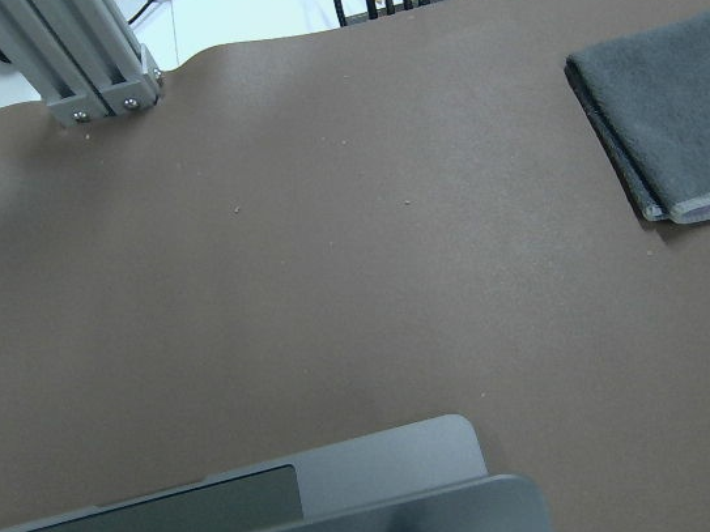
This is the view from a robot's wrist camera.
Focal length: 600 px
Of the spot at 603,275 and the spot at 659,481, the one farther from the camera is the spot at 603,275.
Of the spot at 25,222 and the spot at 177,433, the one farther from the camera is the spot at 25,222.
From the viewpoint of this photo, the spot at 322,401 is 29.8 cm away.
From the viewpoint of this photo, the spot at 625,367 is 28.6 cm away.
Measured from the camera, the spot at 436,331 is 30.6 cm away.
